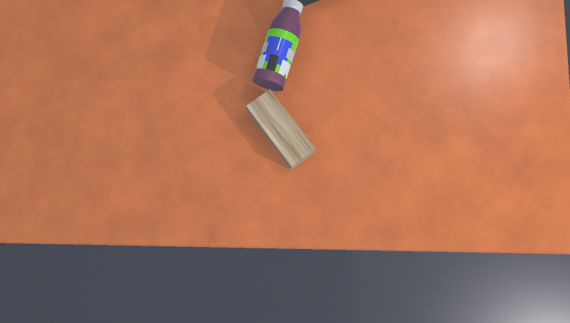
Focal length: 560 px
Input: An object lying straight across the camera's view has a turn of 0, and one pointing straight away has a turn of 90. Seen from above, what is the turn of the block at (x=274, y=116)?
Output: 54°
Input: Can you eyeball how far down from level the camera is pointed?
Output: 80°
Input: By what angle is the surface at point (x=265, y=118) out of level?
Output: 0°
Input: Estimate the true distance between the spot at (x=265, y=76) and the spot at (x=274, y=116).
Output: 0.059 meters
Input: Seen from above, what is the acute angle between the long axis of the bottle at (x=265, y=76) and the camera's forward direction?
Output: 21°
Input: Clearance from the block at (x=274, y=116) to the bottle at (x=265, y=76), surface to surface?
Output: 0.006 meters
